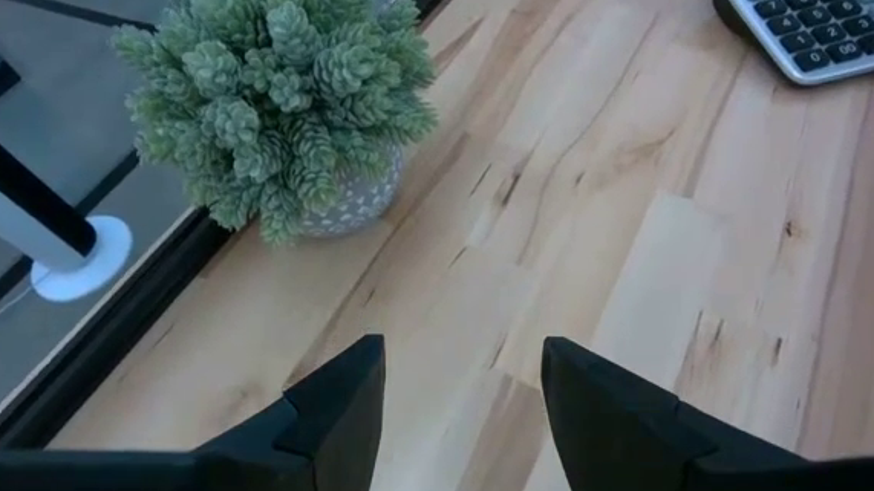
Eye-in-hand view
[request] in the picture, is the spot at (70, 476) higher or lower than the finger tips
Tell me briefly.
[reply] In the picture, the spot at (70, 476) appears lower than the finger tips.
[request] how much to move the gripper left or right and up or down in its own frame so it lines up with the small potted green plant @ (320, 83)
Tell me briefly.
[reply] You'd move 5.5 cm left and 6.1 cm up.
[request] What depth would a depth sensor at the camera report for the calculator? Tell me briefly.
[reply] The calculator appears at a camera distance of 33.3 cm.
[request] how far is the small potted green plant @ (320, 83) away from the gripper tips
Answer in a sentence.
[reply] The Euclidean distance from the gripper fingertips to the small potted green plant is 15.7 cm.
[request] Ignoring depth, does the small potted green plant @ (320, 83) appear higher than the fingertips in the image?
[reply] Yes.
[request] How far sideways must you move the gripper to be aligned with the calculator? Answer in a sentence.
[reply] Centering the tool tip on the calculator calls for a sideways translation of 26.6 cm right.
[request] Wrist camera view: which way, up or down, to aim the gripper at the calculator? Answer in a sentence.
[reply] Judging by the wrist camera, the tool tip reaches alignment with the calculator by moving up.
